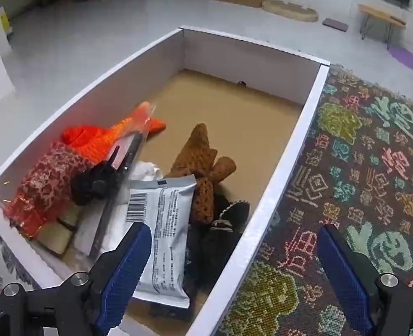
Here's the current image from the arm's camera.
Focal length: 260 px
**Question:** Looking at this photo, what's the depth of the rug located at (381, 194)?
**Answer:** 31.7 centimeters

**Question:** how far away is the silver packet located at (164, 227) from the rug located at (381, 194)
**Answer:** 30.8 centimeters

**Question:** 10 centimeters: is the silver packet located at (164, 227) farther than that from the camera?
**Answer:** Yes

**Question:** Checking: how far is the spot at pixel (282, 224) from my camera right now?
**Answer:** 30.8 centimeters

**Question:** The white cardboard box located at (285, 173) or the spot at pixel (71, 56): which one is nearer the camera?
**Answer:** The white cardboard box located at (285, 173)

